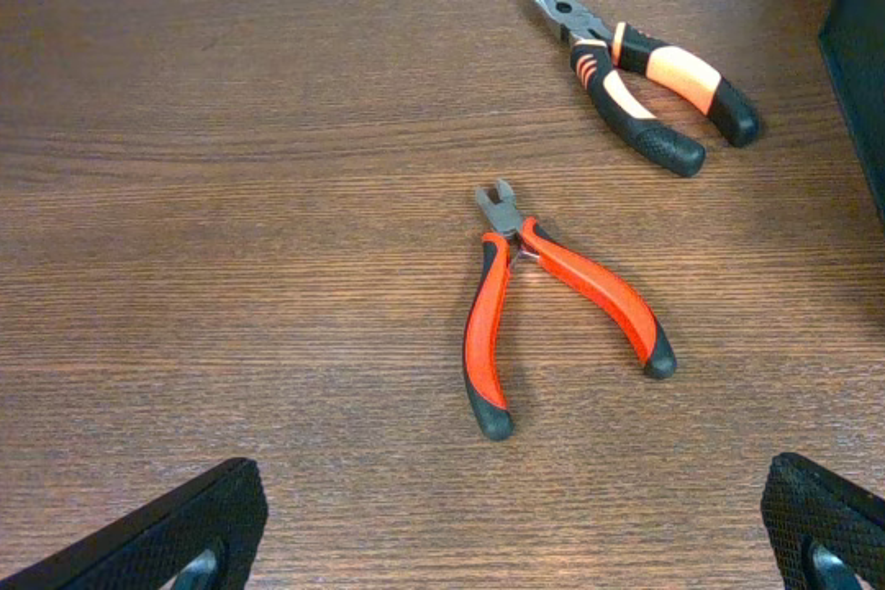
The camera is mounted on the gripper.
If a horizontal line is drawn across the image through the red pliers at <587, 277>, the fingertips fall below it.
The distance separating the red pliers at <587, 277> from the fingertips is 117mm.
